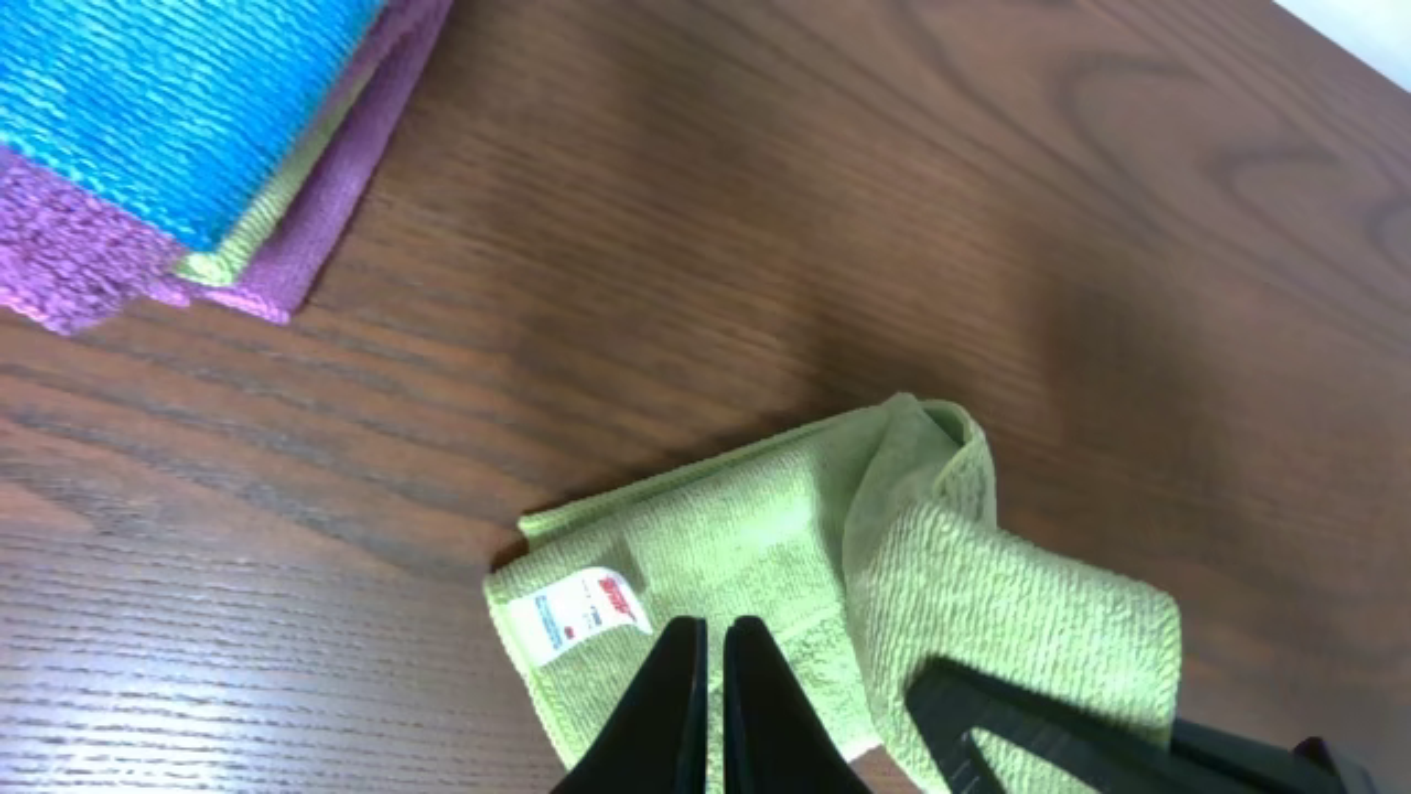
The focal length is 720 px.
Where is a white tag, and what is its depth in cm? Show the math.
Pixel: (585, 605)
Edges: (514, 632), (634, 595)
Apparent size = √((634 - 514)² + (632 - 595)²) = 126 px
Actual size ≈ 3.7 cm
Distance = focal length × actual size / apparent size = 720 × 3.7 / 126 = 21.1 cm
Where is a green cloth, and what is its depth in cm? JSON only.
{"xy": [825, 532], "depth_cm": 24.5}
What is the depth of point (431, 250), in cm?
21.5
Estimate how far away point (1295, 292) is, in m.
0.375
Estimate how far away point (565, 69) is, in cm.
23.3
